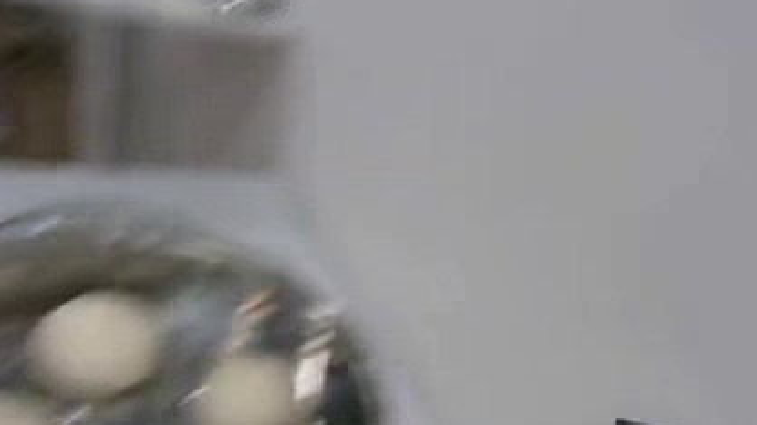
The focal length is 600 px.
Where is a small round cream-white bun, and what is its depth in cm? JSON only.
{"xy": [93, 343], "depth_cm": 40.0}
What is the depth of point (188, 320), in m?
0.474
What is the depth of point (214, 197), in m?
0.880
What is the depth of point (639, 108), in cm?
46.4
